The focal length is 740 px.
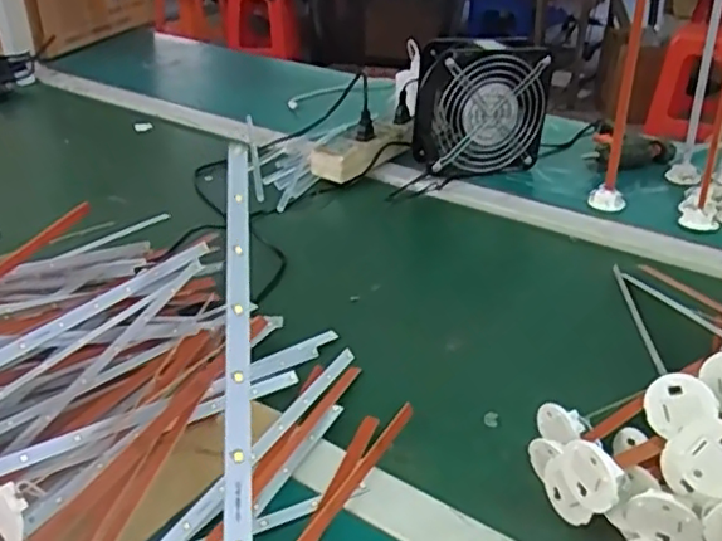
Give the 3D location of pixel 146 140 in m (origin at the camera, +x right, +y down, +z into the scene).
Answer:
(-0.330, -0.201, 1.139)

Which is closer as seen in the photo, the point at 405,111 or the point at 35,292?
the point at 35,292

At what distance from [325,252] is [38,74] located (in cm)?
85.8

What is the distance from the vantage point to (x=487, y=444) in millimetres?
520

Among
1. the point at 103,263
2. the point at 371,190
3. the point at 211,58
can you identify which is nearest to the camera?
the point at 103,263

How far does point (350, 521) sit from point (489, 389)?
6.76 inches

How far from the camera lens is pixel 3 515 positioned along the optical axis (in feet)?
1.105

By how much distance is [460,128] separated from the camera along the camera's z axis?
89.0 centimetres

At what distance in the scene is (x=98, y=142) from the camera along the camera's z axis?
1104mm

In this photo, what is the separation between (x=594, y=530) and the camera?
1.458 feet

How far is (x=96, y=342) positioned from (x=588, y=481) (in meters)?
0.336

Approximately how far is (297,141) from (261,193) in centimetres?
17.6

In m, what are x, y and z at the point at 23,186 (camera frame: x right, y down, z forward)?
(-0.480, -0.119, 1.052)

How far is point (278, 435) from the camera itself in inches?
19.47

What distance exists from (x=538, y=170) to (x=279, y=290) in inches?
16.83

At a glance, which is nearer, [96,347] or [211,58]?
[96,347]

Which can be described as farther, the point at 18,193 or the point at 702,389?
the point at 18,193

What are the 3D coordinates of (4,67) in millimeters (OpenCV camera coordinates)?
(-645, -367, 1337)

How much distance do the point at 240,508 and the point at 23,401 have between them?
28.8cm

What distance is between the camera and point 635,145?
3.191 ft

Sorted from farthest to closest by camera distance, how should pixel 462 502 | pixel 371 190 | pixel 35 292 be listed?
pixel 371 190, pixel 35 292, pixel 462 502

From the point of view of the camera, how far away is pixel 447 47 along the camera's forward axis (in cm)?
85.4

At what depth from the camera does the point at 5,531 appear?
1.107 ft
